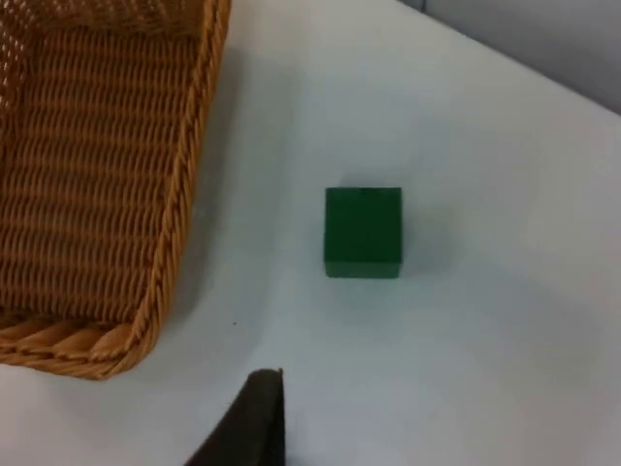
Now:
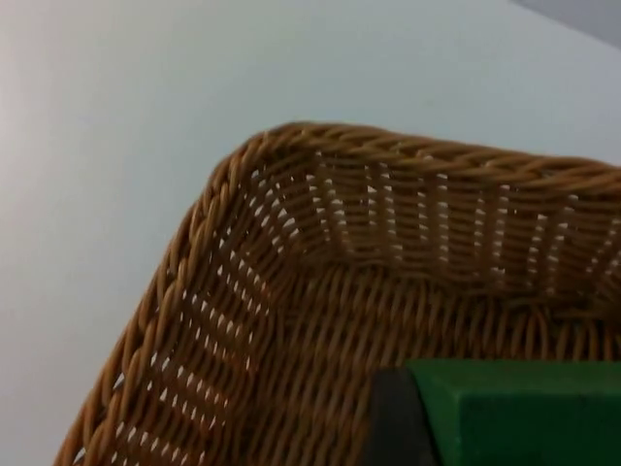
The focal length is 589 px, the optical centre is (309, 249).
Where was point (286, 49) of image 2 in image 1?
out of view
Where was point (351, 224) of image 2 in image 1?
[59, 1]
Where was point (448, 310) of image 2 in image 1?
[120, 42]
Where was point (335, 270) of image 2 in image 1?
[58, 31]
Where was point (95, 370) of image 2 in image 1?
out of view
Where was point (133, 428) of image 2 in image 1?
out of view
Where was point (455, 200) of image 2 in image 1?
out of view
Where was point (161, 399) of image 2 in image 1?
out of view
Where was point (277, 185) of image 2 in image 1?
out of view
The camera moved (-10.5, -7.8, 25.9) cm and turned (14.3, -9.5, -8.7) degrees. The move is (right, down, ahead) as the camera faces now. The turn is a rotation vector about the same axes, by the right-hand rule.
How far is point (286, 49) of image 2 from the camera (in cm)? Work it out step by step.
Same point in image 1: out of view, so can't triangulate
Estimated depth: about 35.5 cm
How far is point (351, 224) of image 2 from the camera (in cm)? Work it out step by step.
Same point in image 1: (59, 1)
Lens distortion: small
Corrected for the turn = (59, 1) rotated by (-14.3, 9.5, 8.7) degrees = (206, 145)
Disparity in x = 206 - 351 = -145 px
Pixels from centre = 206 - 309 = -103 px
Depth = (focal length * move right - pixels from centre * move ahead) / disparity = (589 * (-10.5) - (-103) * 25.9) / (-145) = (-6184.5 - (-2667.7)) / (-145) = -3516.8 / (-145) = 24.3 cm
